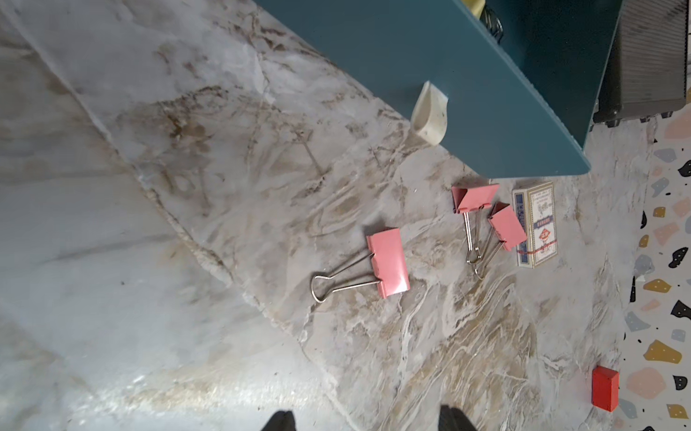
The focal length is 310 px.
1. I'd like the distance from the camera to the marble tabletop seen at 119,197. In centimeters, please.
roughly 17.8 centimeters
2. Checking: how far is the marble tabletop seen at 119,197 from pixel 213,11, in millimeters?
roughly 114 millimeters
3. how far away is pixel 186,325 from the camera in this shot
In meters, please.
roughly 0.192 meters
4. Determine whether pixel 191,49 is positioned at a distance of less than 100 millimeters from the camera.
no
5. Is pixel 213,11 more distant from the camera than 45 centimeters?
no
